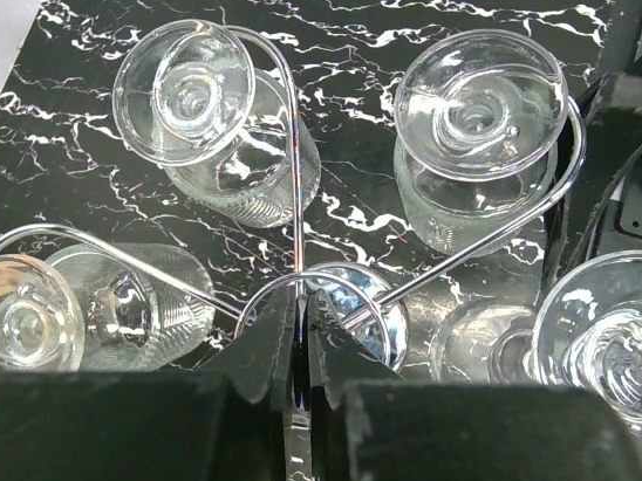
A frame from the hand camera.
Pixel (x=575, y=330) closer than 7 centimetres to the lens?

No

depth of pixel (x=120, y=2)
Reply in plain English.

Pixel (x=120, y=2) is at a depth of 59.3 centimetres.

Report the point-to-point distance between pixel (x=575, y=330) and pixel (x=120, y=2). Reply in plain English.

distance from pixel (x=575, y=330) to pixel (x=120, y=2) is roughly 66.7 centimetres

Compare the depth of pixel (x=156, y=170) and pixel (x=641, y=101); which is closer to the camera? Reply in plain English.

Of pixel (x=156, y=170) and pixel (x=641, y=101), the shallower in depth is pixel (x=641, y=101).

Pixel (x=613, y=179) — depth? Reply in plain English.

From the lens, pixel (x=613, y=179) is about 18.2 centimetres away.

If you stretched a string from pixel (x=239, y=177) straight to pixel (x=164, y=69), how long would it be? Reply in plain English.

Between pixel (x=239, y=177) and pixel (x=164, y=69), the distance is 4.9 centimetres.

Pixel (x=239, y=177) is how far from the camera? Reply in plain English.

From the lens, pixel (x=239, y=177) is about 17.8 centimetres away.

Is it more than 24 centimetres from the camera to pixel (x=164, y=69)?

No

